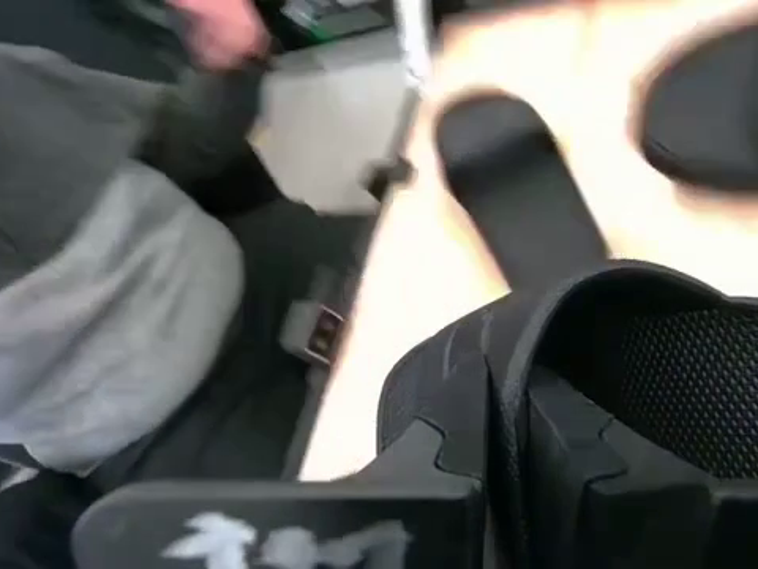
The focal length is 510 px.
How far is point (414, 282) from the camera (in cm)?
46.8
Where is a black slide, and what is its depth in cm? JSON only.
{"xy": [512, 182], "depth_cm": 44.6}
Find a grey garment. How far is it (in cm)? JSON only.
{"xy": [76, 356], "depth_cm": 62.5}
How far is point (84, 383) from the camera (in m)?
0.640
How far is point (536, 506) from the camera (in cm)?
8.0
